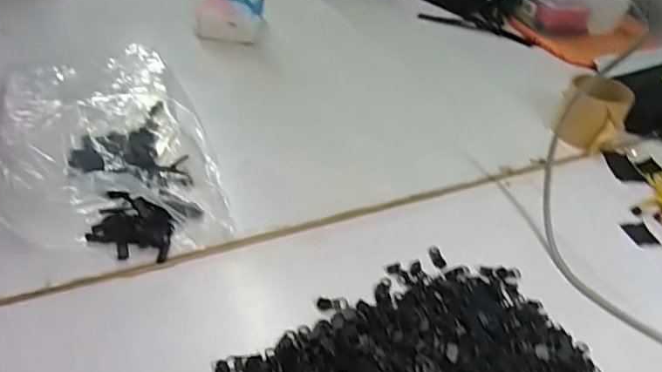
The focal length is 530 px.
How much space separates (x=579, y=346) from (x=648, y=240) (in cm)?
20.8

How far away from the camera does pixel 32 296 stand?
1.512 feet

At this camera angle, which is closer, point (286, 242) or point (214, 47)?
point (286, 242)

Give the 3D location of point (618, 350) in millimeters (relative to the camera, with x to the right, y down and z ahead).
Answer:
(261, 149, 485)

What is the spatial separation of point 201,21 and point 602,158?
62.7 cm

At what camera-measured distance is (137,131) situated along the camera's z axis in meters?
0.632

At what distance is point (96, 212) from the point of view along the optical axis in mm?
524

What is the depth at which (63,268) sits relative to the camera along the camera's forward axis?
1.590 feet

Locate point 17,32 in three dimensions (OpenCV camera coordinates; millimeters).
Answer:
(-623, -306, 1050)

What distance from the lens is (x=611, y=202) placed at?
0.634m

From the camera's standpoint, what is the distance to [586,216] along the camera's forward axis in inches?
24.44

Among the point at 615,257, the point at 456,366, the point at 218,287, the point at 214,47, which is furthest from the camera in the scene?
the point at 214,47

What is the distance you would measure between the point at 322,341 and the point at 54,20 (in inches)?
35.26

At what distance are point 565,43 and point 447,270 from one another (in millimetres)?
644

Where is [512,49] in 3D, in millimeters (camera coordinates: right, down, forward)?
(358, -271, 1026)

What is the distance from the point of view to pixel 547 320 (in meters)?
0.494

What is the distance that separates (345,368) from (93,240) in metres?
0.272

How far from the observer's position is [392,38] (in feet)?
3.559

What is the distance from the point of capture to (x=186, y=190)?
573 millimetres

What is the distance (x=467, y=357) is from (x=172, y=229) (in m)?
0.297

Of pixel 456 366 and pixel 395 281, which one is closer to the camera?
pixel 456 366

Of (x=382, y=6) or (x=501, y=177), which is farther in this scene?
(x=382, y=6)

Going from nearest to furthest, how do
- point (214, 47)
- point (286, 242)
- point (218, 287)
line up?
point (218, 287), point (286, 242), point (214, 47)
